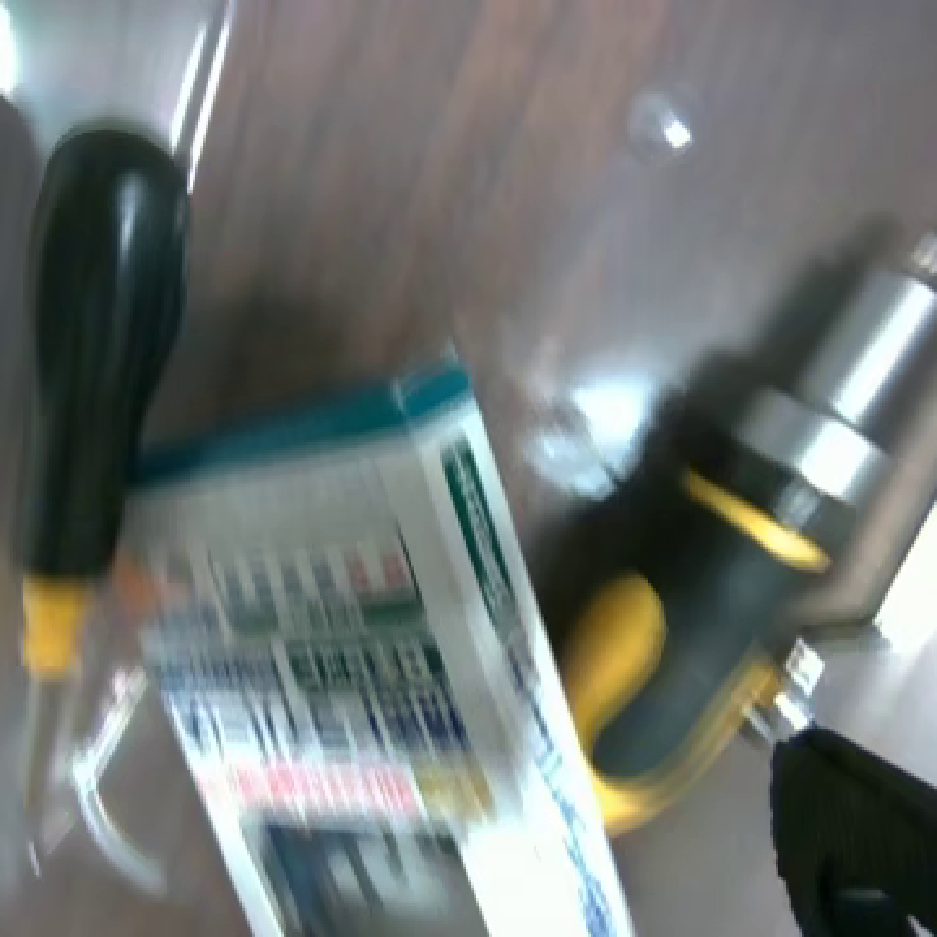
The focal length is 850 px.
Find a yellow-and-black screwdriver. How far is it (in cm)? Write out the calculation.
Pixel: (672, 646)
Opposite edges: (673, 471), (826, 564)
Size in the image = sqrt((826 - 673)^2 + (564 - 471)^2) = 179 px
Actual size ≈ 2.9 cm
Depth = focal length * actual size / size in the image = 850 * 2.9 / 179 = 13.8 cm
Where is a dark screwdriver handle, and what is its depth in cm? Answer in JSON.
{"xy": [110, 222], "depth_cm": 12.1}
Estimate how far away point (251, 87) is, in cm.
16.3
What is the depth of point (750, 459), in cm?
14.0
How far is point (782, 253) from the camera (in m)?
0.152
